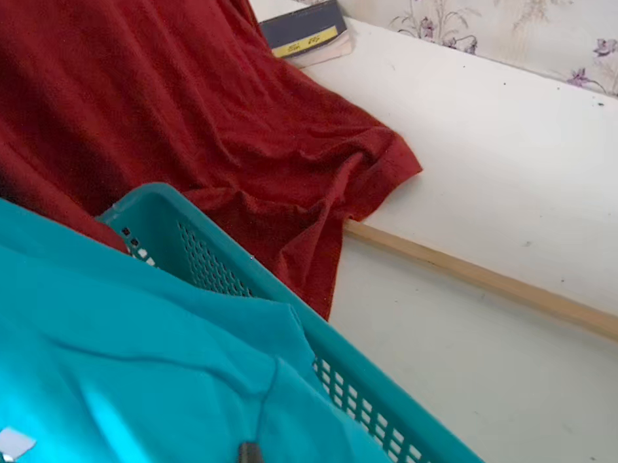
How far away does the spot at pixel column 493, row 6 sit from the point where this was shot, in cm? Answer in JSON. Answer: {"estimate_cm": 54.2}
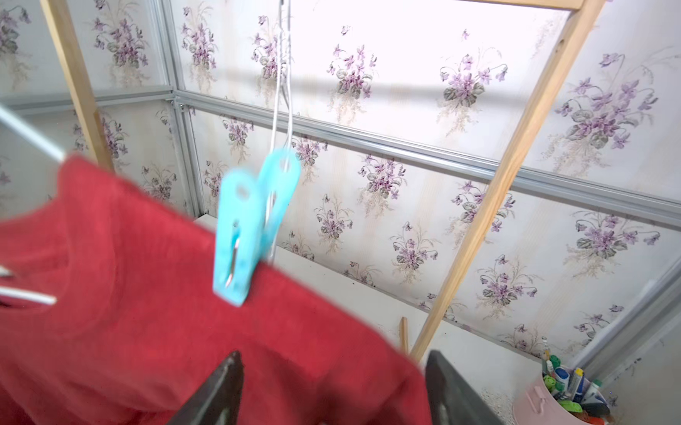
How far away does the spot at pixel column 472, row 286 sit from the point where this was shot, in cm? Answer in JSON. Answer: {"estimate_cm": 65.9}
